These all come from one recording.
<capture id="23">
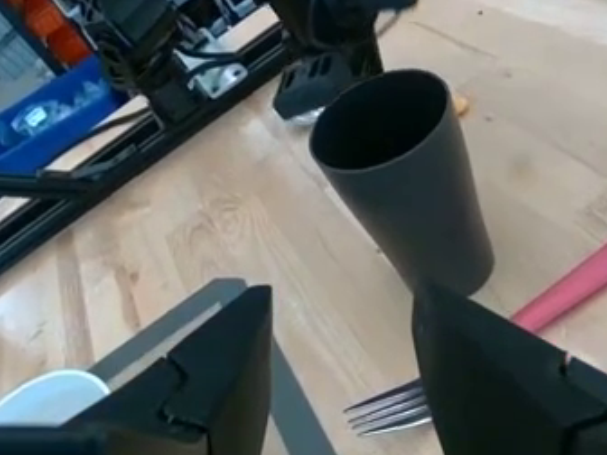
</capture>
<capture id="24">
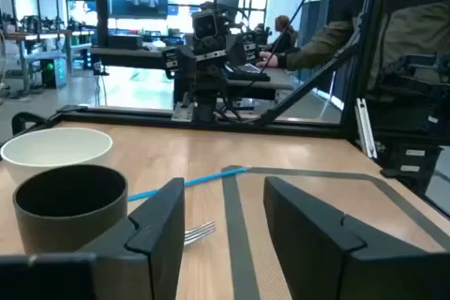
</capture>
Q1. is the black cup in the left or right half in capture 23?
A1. right

